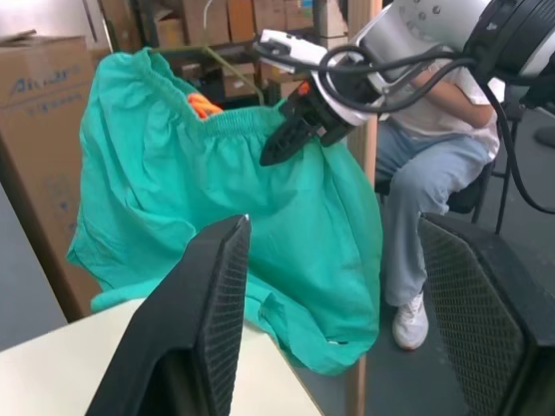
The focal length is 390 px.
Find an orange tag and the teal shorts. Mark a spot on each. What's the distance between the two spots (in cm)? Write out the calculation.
Orange tag: at (205, 104), depth ≈ 41.6 cm
Teal shorts: at (234, 200), depth ≈ 41.0 cm
Gap across the image ≈ 10.6 cm
Depth gap = 41.6 − 41.0 = 0.6 cm
Distance = √(gap across the image² + depth gap²) = √(10.6² + 0.6²) = 10.6 cm
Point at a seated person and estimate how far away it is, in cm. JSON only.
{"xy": [432, 140], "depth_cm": 119.6}
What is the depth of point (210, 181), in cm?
41.1
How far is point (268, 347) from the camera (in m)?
0.342
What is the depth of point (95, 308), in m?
0.409
